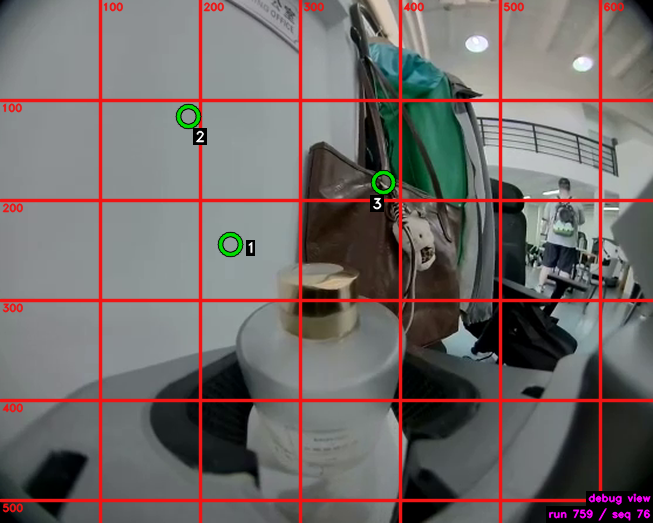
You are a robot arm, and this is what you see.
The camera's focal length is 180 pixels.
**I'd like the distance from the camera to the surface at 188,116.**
That's 8.6 cm.

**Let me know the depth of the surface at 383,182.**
22.6 cm, roughly.

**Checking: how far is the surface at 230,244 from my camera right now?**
Maybe 14.1 cm.

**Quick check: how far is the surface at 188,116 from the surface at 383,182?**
My estimate is 22.8 cm.

